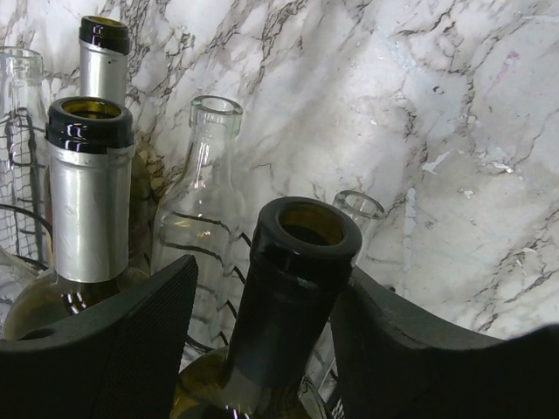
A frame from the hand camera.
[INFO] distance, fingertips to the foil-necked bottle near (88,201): 0.07 metres.
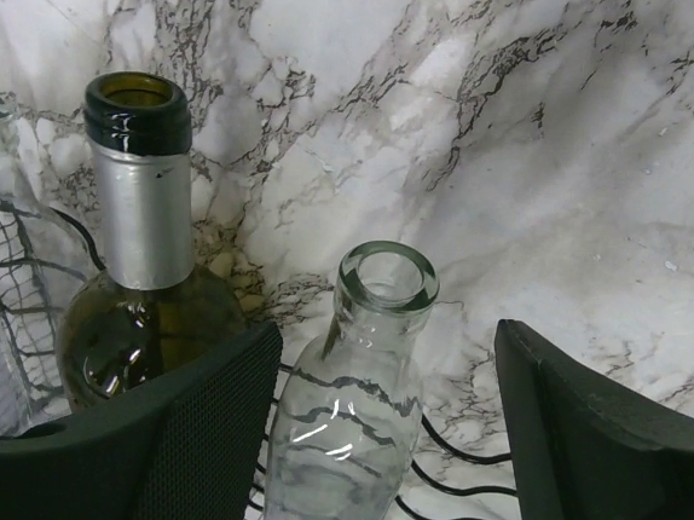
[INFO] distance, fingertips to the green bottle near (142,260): 0.09 metres.
